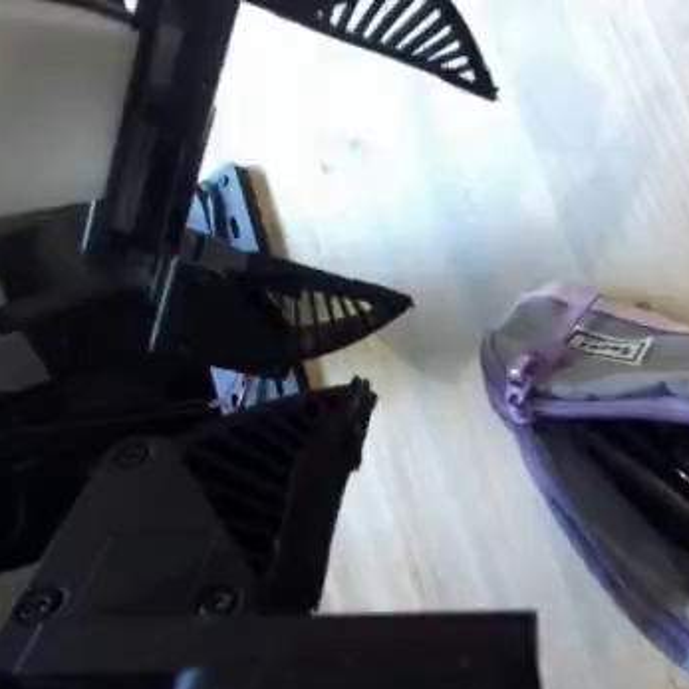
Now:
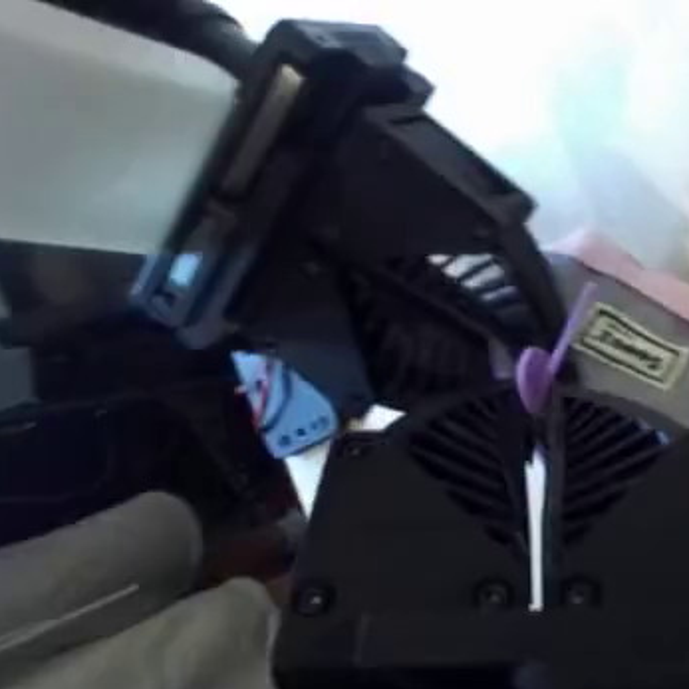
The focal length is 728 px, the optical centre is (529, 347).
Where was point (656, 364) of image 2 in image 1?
[627, 351]
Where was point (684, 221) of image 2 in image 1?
[649, 258]
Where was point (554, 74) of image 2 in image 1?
[545, 135]
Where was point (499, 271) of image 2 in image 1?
moved
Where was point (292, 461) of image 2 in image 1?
hidden
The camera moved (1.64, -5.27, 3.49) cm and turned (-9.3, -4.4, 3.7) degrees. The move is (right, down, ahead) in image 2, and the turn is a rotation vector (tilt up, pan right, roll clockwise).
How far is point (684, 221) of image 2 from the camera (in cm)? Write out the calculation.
Same point in image 1: (649, 258)
Lens distortion: small
With the camera's turn undone = (649, 258) rotated by (9.3, 4.4, -3.7) degrees = (702, 122)
Disparity in y = 122 − 221 = -99 px
Pixels from centre = 122 − 347 = -225 px
Depth = (focal length × move down − pixels from centre × move ahead) ÷ disparity = (728 × (-5.27) − (-225) × 3.49) ÷ (-99) = (-3836.56 − (-785.25)) ÷ (-99) = -3051.31 ÷ (-99) = 30.8 cm
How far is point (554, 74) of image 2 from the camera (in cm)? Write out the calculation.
Same point in image 1: (545, 135)
Lens distortion: small
With the camera's turn undone = (545, 135) rotated by (9.3, 4.4, -3.7) degrees = (585, -4)
Disparity in y = -4 − 74 = -78 px
Pixels from centre = -4 − 347 = -351 px
Depth = (focal length × move down − pixels from centre × move ahead) ÷ disparity = (728 × (-5.27) − (-351) × 3.49) ÷ (-78) = (-3836.56 − (-1224.99)) ÷ (-78) = -2611.57 ÷ (-78) = 33.5 cm
